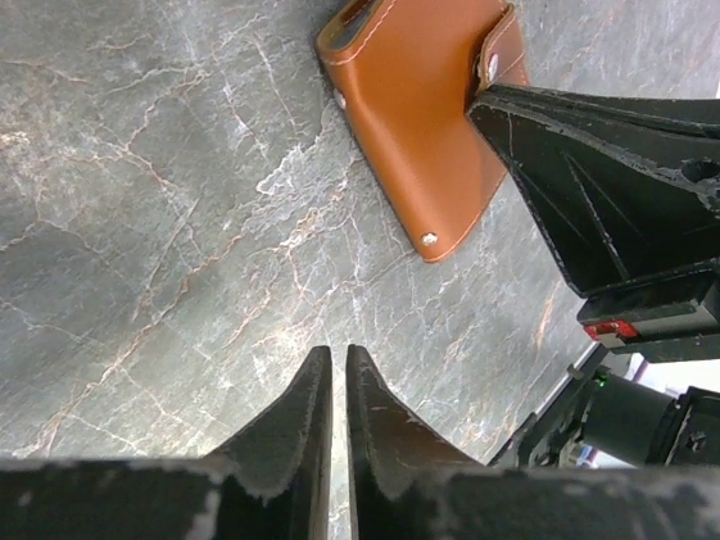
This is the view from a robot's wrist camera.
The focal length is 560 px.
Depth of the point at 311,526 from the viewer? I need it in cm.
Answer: Estimated at 6.6 cm.
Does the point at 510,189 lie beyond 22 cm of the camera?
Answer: yes
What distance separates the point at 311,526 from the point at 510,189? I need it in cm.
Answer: ~23.7 cm
